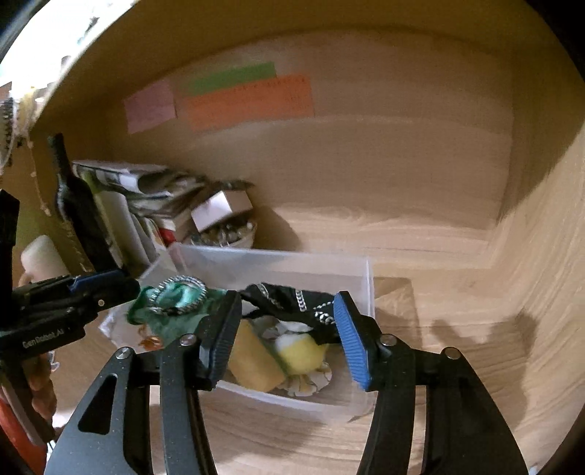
**Which is at less depth: the point at (254, 395) or the point at (286, 186)?
a. the point at (254, 395)
b. the point at (286, 186)**
a. the point at (254, 395)

**Need depth of the point at (216, 79) from the camera.
a. 41.7cm
b. 26.4cm**
b. 26.4cm

**Which one is closer to the lens, the point at (394, 86) or the point at (169, 244), in this image?
a. the point at (394, 86)
b. the point at (169, 244)**
a. the point at (394, 86)

